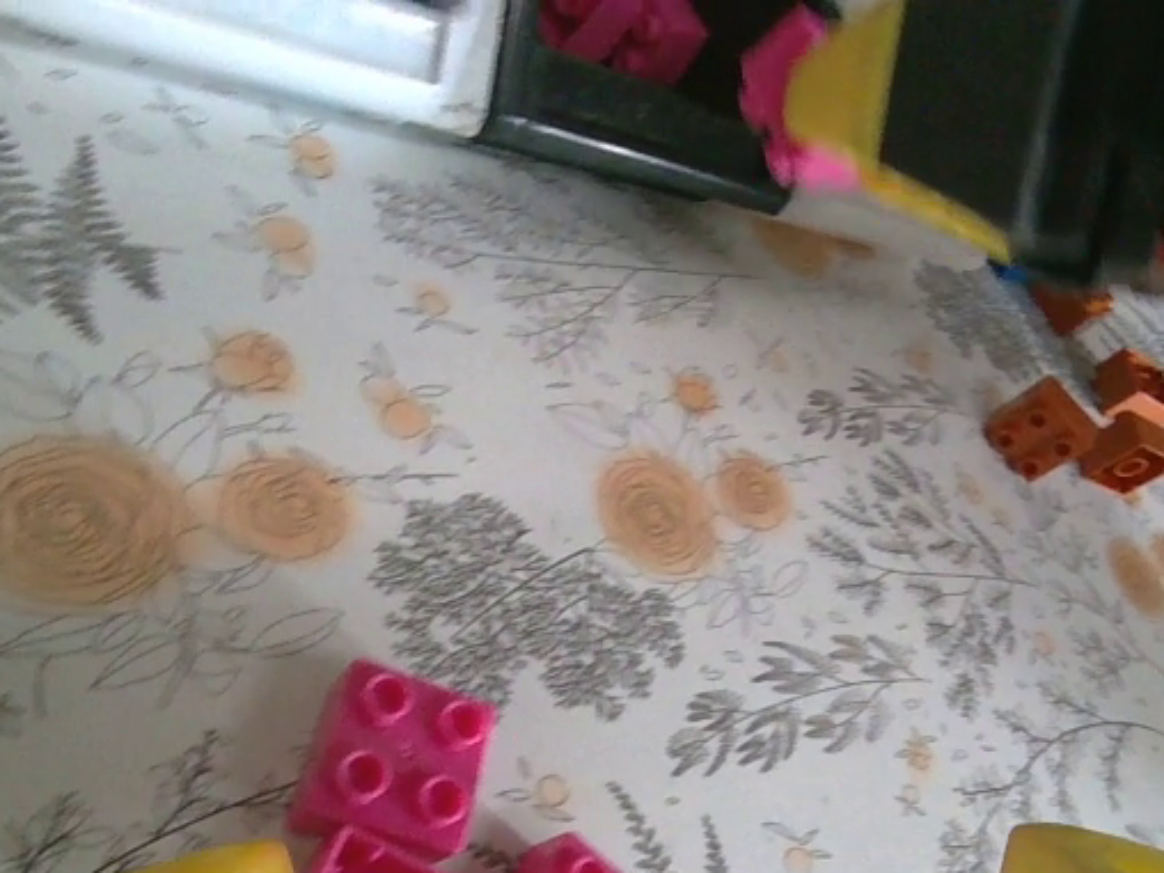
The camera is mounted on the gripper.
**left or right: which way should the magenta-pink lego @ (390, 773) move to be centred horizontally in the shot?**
right

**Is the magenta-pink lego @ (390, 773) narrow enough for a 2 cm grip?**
no

